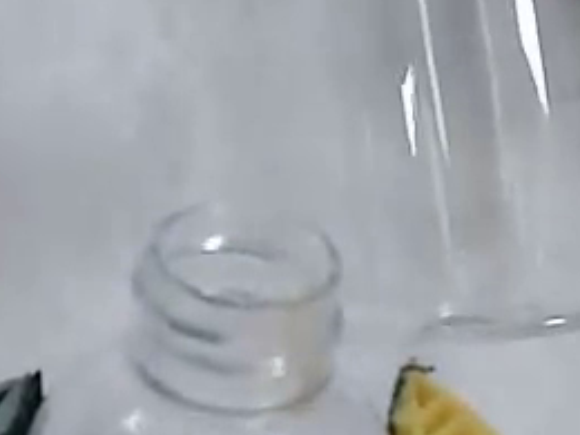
How far does the camera sit from the point at (226,188)?
=> 19 centimeters
Report the point-to-point distance between the point at (578,387) and the point at (108,63).
=> 11 centimeters
At what distance from the camera does the point at (578,387) appear?
=> 19 centimeters
please estimate depth for the point at (63,366)
=> 19 centimeters
For this image, determine the depth of the point at (407,168).
=> 19 centimeters
